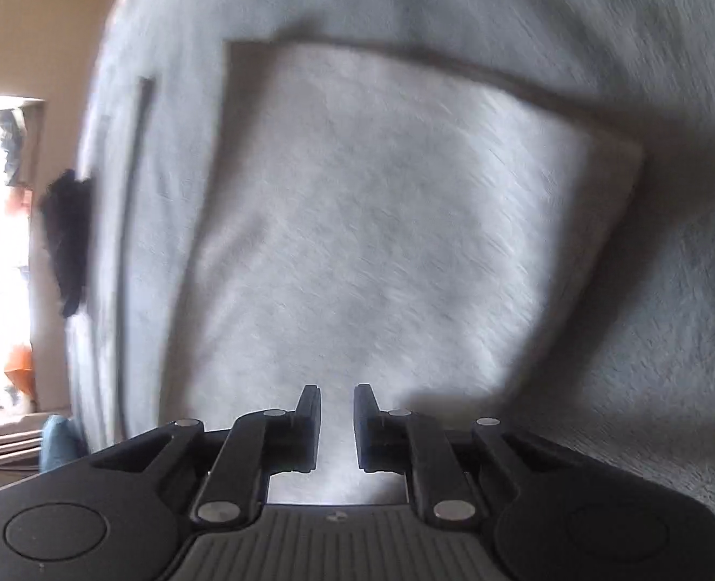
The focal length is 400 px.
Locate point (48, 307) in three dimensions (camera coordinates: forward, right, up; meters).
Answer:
(1.318, -1.290, -0.062)

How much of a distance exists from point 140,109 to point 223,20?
244 mm

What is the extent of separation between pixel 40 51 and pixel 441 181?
5.712ft

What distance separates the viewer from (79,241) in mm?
626

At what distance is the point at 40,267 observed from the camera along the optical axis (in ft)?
4.154

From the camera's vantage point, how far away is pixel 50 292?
1313mm

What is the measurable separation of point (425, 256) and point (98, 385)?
0.815 m

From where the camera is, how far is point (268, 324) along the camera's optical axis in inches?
10.50

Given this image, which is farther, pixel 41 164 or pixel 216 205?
pixel 41 164

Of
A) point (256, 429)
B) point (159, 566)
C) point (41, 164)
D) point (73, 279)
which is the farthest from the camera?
point (41, 164)

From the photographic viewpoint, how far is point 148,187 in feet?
1.411

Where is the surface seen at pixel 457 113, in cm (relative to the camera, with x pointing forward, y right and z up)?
(16.7, 4.6, 8.1)

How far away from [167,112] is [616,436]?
49.4cm

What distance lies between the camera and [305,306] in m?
0.240

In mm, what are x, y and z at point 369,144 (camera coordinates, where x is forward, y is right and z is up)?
(203, 6, 77)

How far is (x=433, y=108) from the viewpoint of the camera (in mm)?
175

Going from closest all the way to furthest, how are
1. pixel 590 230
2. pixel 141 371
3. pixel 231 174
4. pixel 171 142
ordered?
pixel 590 230 → pixel 231 174 → pixel 171 142 → pixel 141 371

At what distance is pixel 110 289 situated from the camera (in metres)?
0.566

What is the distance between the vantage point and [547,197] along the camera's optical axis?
137mm

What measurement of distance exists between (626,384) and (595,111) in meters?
0.104

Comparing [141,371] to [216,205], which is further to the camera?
[141,371]

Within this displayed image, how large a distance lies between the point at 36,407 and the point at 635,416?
210.0 centimetres
